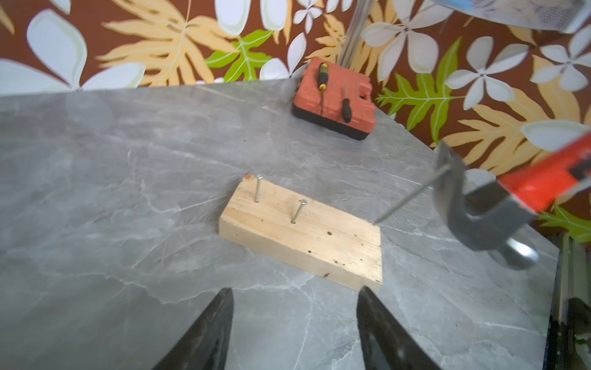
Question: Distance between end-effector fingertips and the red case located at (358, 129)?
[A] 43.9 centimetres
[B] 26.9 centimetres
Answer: [A]

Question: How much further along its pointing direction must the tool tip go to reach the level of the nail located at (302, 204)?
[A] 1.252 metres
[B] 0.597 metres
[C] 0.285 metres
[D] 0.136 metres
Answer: [D]

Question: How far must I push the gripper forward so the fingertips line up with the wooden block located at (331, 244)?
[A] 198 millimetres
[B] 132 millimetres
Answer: [B]

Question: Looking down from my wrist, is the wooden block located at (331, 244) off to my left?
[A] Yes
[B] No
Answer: [B]

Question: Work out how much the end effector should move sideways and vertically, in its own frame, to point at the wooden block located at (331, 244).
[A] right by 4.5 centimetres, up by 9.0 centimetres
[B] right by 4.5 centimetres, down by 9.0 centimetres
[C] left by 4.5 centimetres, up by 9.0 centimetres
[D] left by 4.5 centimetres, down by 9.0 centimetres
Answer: [B]

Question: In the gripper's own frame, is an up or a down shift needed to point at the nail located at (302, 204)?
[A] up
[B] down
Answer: [B]

